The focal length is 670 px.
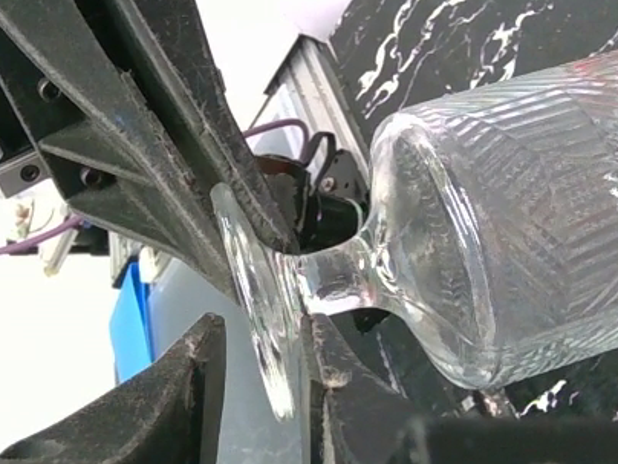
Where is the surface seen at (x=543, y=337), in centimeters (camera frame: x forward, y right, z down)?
(13.9, 4.9, 2.2)

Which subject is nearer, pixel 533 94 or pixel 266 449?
pixel 533 94

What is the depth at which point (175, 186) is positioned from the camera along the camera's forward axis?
0.516 feet

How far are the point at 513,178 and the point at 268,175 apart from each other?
0.451 meters

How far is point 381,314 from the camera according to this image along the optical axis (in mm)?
590

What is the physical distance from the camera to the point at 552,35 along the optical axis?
504 mm

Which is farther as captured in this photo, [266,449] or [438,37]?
[266,449]

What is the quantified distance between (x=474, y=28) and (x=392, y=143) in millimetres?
468

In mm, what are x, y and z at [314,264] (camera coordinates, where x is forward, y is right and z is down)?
(156, 1, 8)

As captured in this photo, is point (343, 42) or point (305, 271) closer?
point (305, 271)

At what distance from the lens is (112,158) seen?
0.577 ft

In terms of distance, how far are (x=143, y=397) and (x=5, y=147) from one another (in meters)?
0.136

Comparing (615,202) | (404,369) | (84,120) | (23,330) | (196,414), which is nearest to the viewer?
(196,414)

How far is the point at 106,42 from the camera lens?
16.5cm

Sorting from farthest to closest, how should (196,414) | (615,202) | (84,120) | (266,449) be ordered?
(266,449) > (84,120) > (615,202) > (196,414)

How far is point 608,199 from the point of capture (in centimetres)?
13.5

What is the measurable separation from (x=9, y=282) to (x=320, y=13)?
2.253 m

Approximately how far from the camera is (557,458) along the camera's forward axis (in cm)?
3.3

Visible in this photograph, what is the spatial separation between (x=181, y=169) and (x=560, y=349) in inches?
3.75

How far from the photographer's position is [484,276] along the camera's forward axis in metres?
0.131

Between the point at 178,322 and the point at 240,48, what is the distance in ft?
1.345

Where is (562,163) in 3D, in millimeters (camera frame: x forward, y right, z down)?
(137, 52, -14)

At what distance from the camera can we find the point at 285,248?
16.0 centimetres
